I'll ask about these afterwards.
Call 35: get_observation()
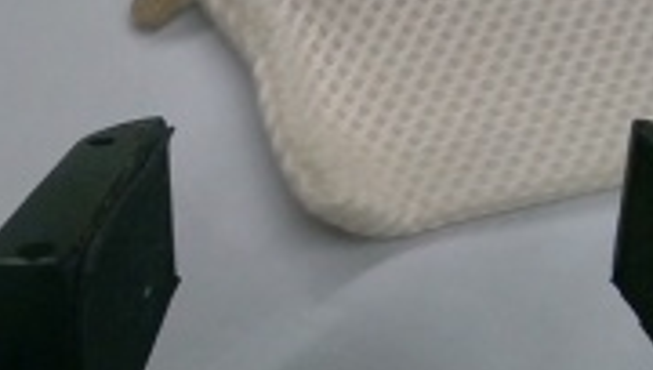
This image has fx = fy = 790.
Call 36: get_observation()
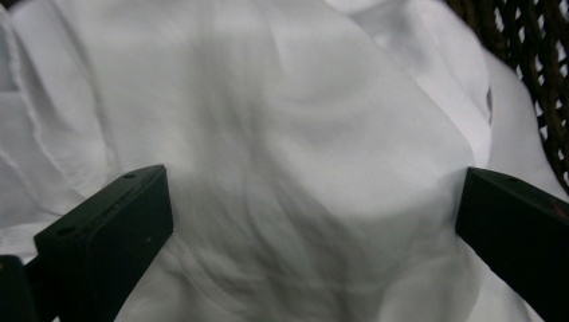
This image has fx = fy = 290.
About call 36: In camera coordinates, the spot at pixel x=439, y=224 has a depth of 9.0cm.
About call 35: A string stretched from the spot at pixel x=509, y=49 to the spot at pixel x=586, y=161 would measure 3.0cm.
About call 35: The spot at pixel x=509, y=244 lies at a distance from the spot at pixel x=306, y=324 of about 4.4cm.
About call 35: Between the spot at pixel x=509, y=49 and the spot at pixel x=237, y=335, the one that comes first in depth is the spot at pixel x=237, y=335.
